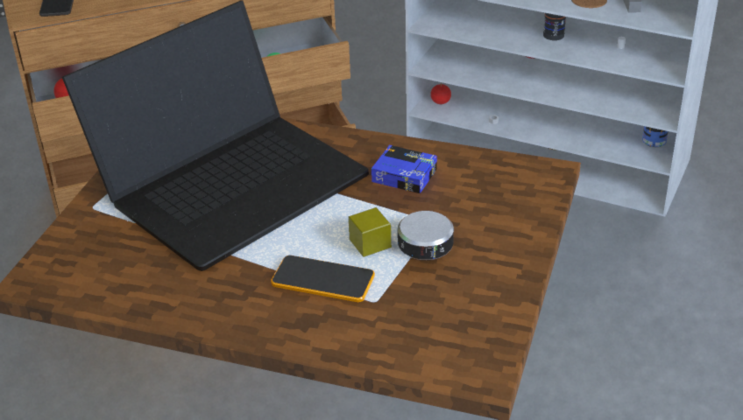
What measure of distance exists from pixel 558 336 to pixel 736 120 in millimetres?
1145

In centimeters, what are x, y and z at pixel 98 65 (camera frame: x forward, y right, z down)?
(175.1, -42.9, -22.8)

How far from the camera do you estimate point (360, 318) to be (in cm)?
158.0

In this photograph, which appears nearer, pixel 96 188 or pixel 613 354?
pixel 96 188

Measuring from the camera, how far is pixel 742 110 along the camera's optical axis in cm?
345.9

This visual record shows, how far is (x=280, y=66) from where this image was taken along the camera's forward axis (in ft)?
9.404

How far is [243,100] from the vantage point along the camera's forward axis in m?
1.931

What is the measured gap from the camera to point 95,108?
1.756 metres

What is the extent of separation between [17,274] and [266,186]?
0.410 m

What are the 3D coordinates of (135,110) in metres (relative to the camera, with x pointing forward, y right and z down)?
(1.802, -0.381, -0.161)

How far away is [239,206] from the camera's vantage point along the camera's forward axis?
1.777m

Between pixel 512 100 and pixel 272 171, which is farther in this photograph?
pixel 512 100

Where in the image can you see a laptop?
(201, 140)

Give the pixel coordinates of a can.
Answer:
(425, 235)

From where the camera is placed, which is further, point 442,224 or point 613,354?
point 613,354

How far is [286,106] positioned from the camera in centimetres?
304.7

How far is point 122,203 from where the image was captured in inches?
70.58

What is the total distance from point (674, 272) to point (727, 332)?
0.239 metres

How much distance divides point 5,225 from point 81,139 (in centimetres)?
40.7
